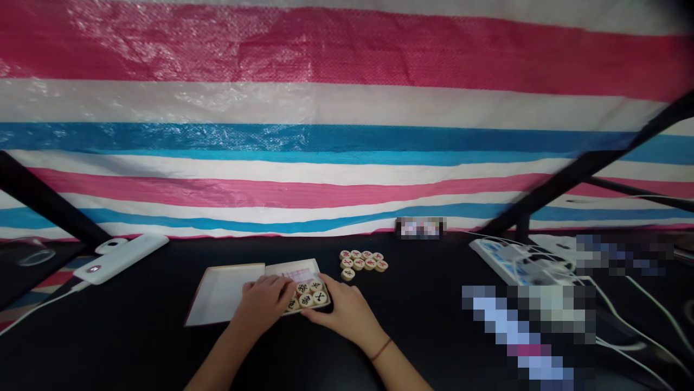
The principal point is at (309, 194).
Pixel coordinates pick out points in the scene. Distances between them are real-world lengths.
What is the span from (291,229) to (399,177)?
28.7 centimetres

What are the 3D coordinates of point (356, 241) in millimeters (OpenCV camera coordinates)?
(153, 204, 560)

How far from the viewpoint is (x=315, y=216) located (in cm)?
37.7

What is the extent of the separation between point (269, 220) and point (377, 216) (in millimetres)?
287

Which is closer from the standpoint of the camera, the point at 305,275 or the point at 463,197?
the point at 305,275

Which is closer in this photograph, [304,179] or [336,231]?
[304,179]

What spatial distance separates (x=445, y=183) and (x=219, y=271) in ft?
1.838

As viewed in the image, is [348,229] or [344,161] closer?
[344,161]

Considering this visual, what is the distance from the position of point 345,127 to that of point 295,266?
39.7cm

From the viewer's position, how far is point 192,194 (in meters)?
0.324

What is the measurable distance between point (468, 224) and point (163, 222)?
2.889ft

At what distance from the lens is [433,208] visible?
490 mm

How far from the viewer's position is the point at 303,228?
43.0cm

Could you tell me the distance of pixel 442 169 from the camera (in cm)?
32.0

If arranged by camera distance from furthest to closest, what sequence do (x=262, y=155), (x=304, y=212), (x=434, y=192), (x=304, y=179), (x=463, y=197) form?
(x=463, y=197) → (x=434, y=192) → (x=304, y=212) → (x=304, y=179) → (x=262, y=155)

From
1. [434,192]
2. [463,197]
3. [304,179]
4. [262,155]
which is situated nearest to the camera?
[262,155]

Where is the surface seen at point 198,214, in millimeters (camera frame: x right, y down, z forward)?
(-233, 56, 357)

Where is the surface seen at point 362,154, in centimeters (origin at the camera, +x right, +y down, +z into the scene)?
(8.4, -8.4, 27.4)

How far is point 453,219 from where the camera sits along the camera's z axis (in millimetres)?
545

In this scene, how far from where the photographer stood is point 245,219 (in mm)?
366

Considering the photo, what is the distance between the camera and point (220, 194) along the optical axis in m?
0.333

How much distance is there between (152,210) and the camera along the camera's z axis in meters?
0.348

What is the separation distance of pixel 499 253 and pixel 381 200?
425 mm
